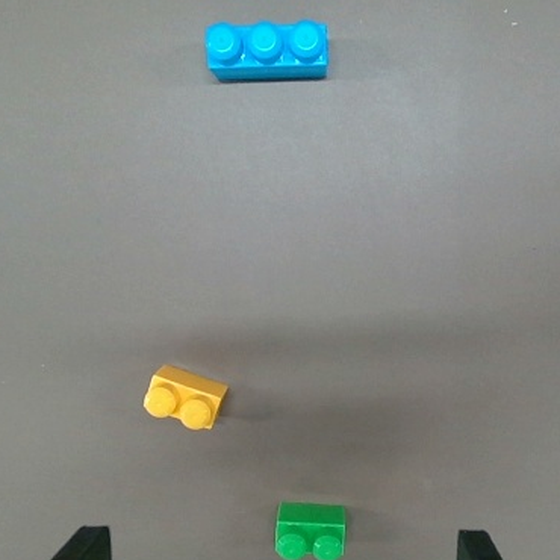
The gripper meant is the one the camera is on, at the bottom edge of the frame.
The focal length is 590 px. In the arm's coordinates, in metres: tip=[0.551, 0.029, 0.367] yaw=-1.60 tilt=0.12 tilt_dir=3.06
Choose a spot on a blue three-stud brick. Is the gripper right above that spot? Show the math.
Blue three-stud brick: pixel (267, 52)
Going straight down, the gripper lands at: (314, 306)
Gap right in the image ~ -0.031 m
Gap up in the image ~ 0.206 m
Image right, in the arm's axes = (cos(yaw), sin(yaw)) = (cos(-1.60), sin(-1.60)) = (-0.029, -1.000)
Image up, in the arm's axes = (-sin(yaw), cos(yaw)) = (1.000, -0.029)
Move = gap right * image right + gap up * image up = -0.031 * (-0.029, -1.000) + 0.206 * (1.000, -0.029) = (0.207, 0.025) m
New position = tip + move = (0.551, 0.029) + (0.207, 0.025) = (0.758, 0.054) m
Distance to move = sqrt(0.207**2 + 0.025**2) = 0.209 m
Lined up (within 0.02 m)? 0.209 >= 0.02, so no
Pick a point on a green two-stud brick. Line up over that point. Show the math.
Green two-stud brick: pixel (311, 532)
Going straight down, the gripper lands at: (314, 306)
Gap right in the image ~ -0.006 m
Gap up in the image ~ -0.197 m
Image right, in the arm's axes = (cos(yaw), sin(yaw)) = (cos(-1.60), sin(-1.60)) = (-0.029, -1.000)
Image up, in the arm's axes = (-sin(yaw), cos(yaw)) = (1.000, -0.029)
Move = gap right * image right + gap up * image up = -0.006 * (-0.029, -1.000) + (-0.197) * (1.000, -0.029) = (-0.197, 0.012) m
New position = tip + move = (0.551, 0.029) + (-0.197, 0.012) = (0.354, 0.041) m
Distance to move = sqrt((-0.197)**2 + 0.012**2) = 0.197 m
Lined up before the move (within 0.02 m)? 0.197 >= 0.02, so no
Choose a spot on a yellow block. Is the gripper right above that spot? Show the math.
Yellow block: pixel (185, 398)
Going straight down, the gripper lands at: (314, 306)
Gap right in the image ~ -0.111 m
Gap up in the image ~ -0.069 m
Image right, in the arm's axes = (cos(yaw), sin(yaw)) = (cos(-1.60), sin(-1.60)) = (-0.029, -1.000)
Image up, in the arm's axes = (-sin(yaw), cos(yaw)) = (1.000, -0.029)
Move = gap right * image right + gap up * image up = -0.111 * (-0.029, -1.000) + (-0.069) * (1.000, -0.029) = (-0.066, 0.113) m
New position = tip + move = (0.551, 0.029) + (-0.066, 0.113) = (0.485, 0.142) m
Distance to move = sqrt((-0.066)**2 + 0.113**2) = 0.131 m
Lined up (within 0.02 m)? 0.131 >= 0.02, so no
